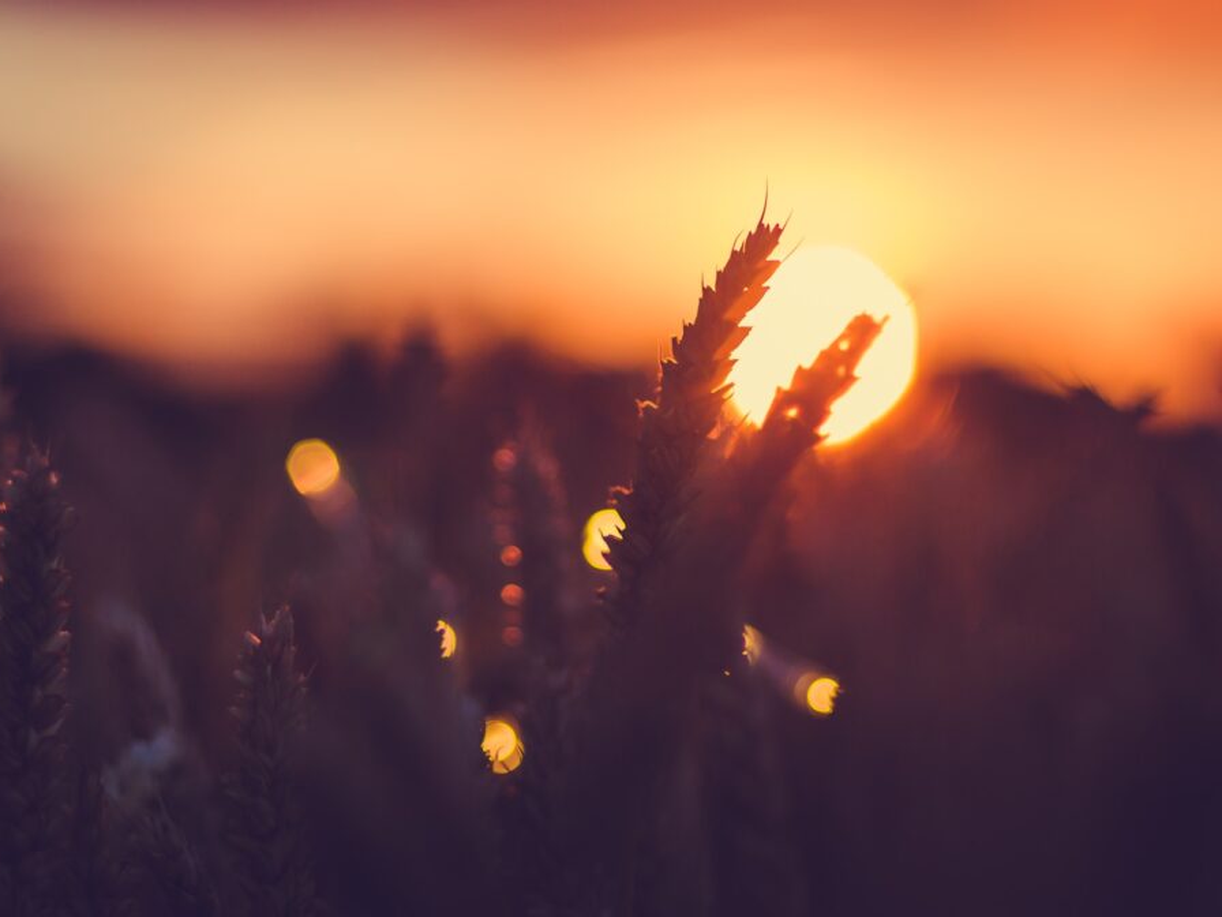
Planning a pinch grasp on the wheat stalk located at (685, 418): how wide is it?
around 15 mm

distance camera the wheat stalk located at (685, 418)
around 346 mm

